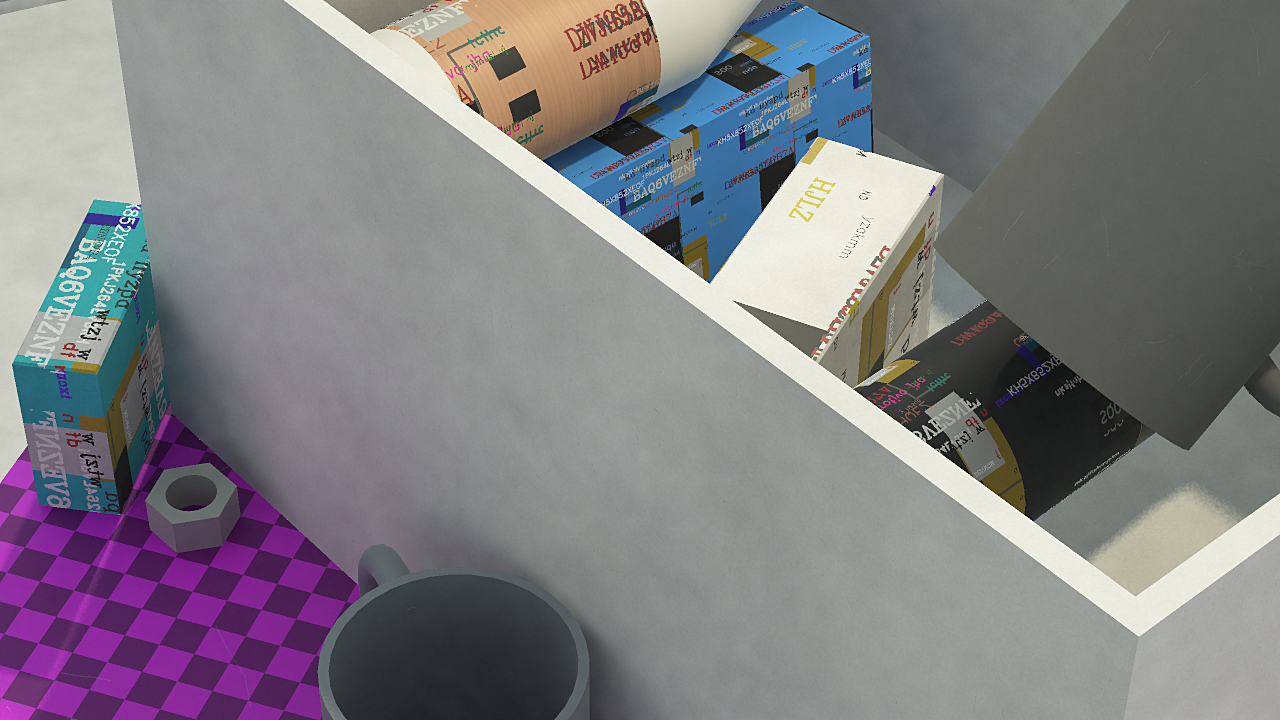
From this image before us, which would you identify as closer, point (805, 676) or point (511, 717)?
point (805, 676)

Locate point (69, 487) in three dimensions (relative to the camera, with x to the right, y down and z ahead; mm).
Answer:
(-186, 42, 913)

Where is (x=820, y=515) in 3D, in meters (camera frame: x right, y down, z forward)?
(0.043, 0.037, 0.661)

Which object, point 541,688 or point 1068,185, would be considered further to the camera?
point 541,688

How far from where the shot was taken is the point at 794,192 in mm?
892

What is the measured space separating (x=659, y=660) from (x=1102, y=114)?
0.618 ft

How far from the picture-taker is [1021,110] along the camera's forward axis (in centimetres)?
100.0

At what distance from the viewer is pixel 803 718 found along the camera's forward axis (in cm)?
71.1

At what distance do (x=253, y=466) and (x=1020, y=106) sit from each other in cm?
30.2

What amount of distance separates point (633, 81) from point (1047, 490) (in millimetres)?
203

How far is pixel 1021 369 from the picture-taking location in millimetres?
779

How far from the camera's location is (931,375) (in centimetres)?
77.7

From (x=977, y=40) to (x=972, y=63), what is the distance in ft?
0.036

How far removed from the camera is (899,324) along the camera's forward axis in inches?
35.70

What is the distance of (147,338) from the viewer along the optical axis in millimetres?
925

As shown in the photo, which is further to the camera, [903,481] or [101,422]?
[101,422]

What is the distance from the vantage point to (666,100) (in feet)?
3.063

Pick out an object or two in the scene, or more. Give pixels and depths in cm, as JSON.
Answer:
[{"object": "box", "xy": [94, 367], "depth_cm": 87.7}, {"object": "mug", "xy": [452, 648], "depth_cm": 81.4}]
